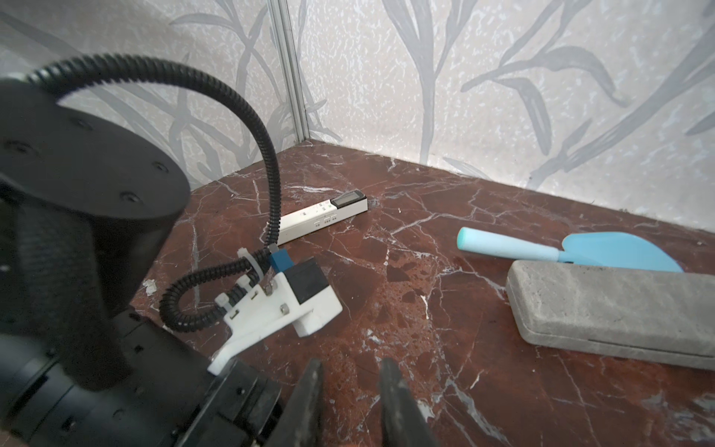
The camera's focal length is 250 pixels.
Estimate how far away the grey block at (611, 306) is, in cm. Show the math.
Physical span ≈ 7.2 cm
Endpoints: (608, 354), (615, 268)
Span in the image = √((615 − 608)² + (354 − 268)²) = 86 px
Distance = focal length × physical span ÷ span in the image = 250 × 7.2 ÷ 86 = 20.9 cm
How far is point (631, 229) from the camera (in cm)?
31.2
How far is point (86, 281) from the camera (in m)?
0.07
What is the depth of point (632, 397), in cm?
18.3
